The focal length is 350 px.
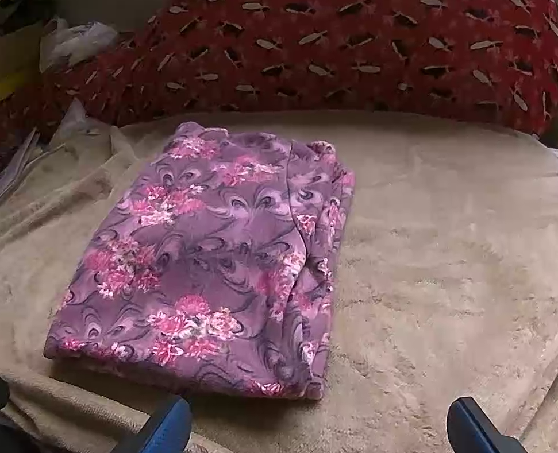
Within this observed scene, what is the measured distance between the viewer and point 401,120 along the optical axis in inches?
20.07

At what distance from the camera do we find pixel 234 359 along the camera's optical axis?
206mm

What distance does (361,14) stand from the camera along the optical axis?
503mm

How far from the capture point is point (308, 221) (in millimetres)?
303

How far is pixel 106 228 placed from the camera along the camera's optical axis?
1.010 ft

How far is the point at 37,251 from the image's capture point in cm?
36.0

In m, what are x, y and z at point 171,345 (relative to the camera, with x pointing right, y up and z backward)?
(-0.073, -0.076, -0.219)

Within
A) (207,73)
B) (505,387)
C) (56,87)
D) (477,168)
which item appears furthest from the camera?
(56,87)

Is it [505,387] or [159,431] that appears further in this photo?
[505,387]

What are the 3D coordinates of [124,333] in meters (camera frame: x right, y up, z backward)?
(-0.112, -0.071, -0.228)

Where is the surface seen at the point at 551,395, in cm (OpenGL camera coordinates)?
(17.5, -10.0, -15.7)

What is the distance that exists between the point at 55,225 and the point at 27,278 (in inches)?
3.52

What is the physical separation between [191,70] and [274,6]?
20.6cm

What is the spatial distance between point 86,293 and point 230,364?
14.8 centimetres

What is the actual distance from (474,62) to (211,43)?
0.46 metres

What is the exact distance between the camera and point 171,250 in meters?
0.29

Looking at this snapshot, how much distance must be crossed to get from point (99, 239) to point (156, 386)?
15.2 centimetres

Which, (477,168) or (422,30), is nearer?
(477,168)

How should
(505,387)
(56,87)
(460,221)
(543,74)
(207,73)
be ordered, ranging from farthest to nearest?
(56,87) → (207,73) → (543,74) → (460,221) → (505,387)

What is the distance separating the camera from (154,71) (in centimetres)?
65.9

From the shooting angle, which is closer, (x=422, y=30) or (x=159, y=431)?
(x=159, y=431)

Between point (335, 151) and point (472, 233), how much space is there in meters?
0.21

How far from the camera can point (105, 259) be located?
28.8cm
